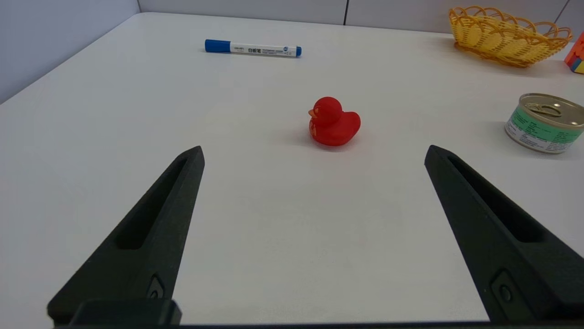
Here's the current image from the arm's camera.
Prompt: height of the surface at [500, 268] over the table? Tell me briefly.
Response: Its height is 107 millimetres.

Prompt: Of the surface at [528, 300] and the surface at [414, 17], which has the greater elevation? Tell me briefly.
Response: It's the surface at [528, 300].

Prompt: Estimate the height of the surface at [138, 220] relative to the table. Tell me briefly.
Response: Its height is 107 millimetres.

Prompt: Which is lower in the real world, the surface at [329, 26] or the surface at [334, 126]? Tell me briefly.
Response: The surface at [329, 26] is lower.

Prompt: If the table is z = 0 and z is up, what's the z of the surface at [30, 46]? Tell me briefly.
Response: It's 30 millimetres up.

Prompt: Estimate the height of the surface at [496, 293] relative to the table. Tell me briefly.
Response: It's 100 millimetres up.

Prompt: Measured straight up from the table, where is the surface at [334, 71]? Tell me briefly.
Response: It's 0 millimetres up.

